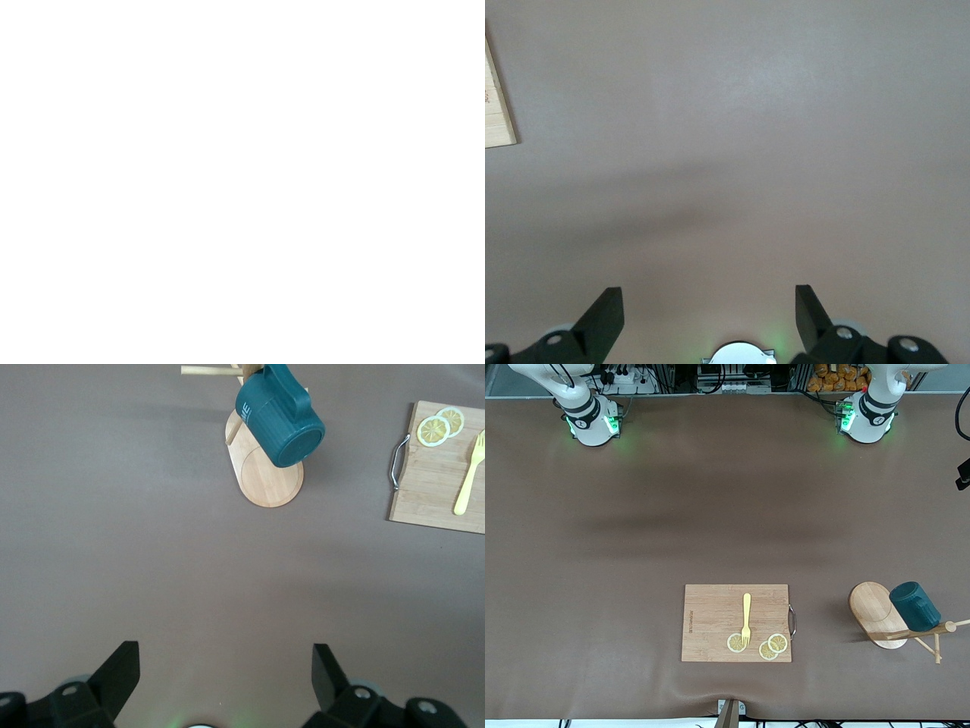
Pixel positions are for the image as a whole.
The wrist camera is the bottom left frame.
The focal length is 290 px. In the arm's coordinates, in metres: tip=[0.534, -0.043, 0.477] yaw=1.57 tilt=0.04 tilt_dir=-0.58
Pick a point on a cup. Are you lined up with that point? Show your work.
Cup: at (280, 417)
Spot straight below the gripper: (245, 550)
Gap right in the picture ≈ 0.050 m
Gap up in the picture ≈ 0.190 m
Picture right, in the arm's axes = (cos(yaw), sin(yaw)) = (cos(1.57), sin(1.57)) = (0.001, 1.000)
Picture up, in the arm's axes = (-sin(yaw), cos(yaw)) = (-1.000, 0.001)
Move = gap right × picture right + gap up × picture up = 0.050 × (0.001, 1.000) + 0.190 × (-1.000, 0.001) = (-0.190, 0.050) m
Target = tip + move = (0.534, -0.043) + (-0.190, 0.050) = (0.344, 0.007) m
Distance to move = √((-0.190)² + 0.050²) = 0.196 m
Lined up (within 0.02 m)? 0.196 ≥ 0.02, so no
